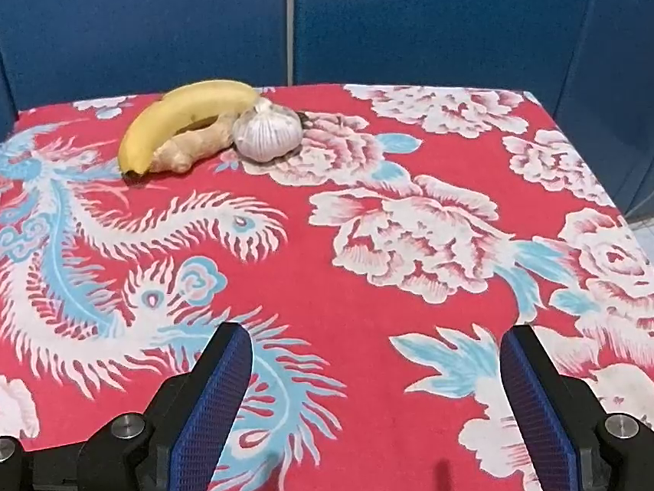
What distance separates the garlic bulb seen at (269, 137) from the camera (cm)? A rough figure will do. 35
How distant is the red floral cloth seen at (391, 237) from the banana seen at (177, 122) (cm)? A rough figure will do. 21
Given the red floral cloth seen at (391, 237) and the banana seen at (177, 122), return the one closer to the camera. red floral cloth
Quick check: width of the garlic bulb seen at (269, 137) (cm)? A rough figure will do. 5
